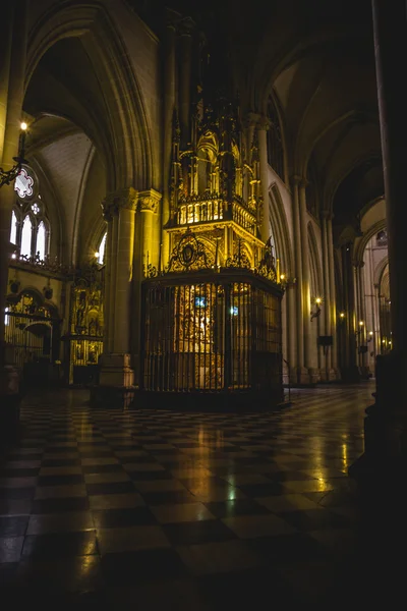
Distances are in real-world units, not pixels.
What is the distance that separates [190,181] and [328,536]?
12901mm

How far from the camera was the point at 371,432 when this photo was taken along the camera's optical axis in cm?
442

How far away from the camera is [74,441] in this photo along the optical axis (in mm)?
6191

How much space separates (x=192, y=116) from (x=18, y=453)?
1241 cm

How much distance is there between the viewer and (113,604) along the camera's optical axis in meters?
1.97

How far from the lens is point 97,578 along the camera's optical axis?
2.19 metres

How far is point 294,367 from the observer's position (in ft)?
75.0

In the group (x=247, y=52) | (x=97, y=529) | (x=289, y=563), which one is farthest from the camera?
(x=247, y=52)

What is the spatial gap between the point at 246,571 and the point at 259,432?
17.0 feet

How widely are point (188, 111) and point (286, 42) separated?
6.57 meters

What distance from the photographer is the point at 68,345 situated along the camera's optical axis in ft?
80.5

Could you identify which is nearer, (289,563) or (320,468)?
(289,563)

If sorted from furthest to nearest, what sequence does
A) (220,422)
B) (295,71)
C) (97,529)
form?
(295,71), (220,422), (97,529)

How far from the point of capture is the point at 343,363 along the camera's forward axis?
105 feet

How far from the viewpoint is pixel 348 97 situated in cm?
2434

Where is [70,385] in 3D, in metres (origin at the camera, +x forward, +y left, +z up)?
(23.36, 6.64, -3.99)

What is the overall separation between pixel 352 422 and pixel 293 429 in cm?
158

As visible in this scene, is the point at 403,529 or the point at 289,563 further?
the point at 403,529

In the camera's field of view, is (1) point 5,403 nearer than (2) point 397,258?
No

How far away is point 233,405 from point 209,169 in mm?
7996

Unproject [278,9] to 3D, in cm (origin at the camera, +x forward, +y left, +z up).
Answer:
(1781, -285, 1127)

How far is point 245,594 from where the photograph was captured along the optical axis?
2.05m

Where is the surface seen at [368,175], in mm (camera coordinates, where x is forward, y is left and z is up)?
(34094, -12062, 9464)
